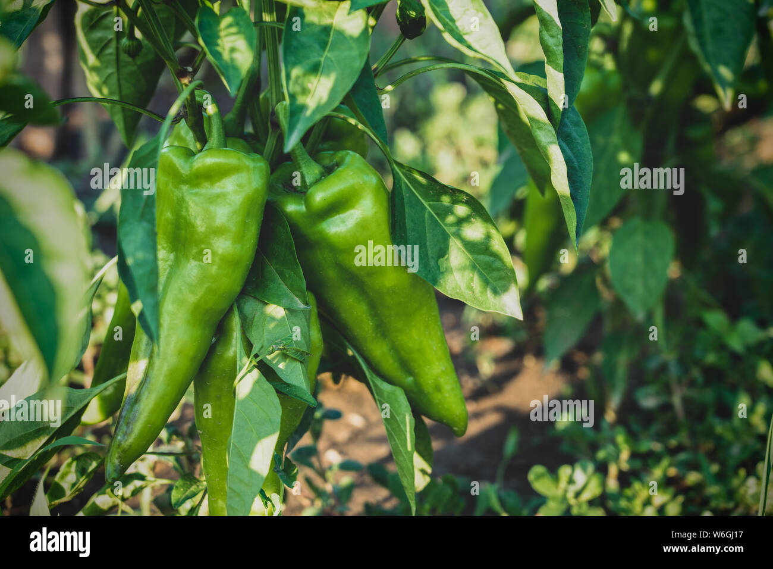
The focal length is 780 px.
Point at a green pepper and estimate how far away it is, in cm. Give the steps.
Location: (188, 281)
Endpoints: (115, 479), (219, 126)
Apparent span = √((219 - 115)² + (479 - 126)²) = 368 px
Physical span ≈ 14.4 cm
Distance from the camera = focal length · physical span / apparent span = 780 · 14.4 / 368 = 30.5 cm
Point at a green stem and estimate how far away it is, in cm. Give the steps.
Location: (108, 102)
Endpoints: (53, 100), (163, 117)
Apparent span = √((163 - 53)² + (117 - 100)²) = 111 px
Physical span ≈ 4.7 cm
Distance from the camera = focal length · physical span / apparent span = 780 · 4.7 / 111 = 33.0 cm
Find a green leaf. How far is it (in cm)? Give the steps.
Location: (141, 241)
Endpoints: (139, 147), (153, 340)
Apparent span = √((153 - 139)² + (340 - 147)²) = 194 px
Physical span ≈ 6.4 cm
Distance from the camera = focal length · physical span / apparent span = 780 · 6.4 / 194 = 25.7 cm
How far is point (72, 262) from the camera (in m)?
0.218
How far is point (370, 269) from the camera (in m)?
0.339
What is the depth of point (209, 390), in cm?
32.8
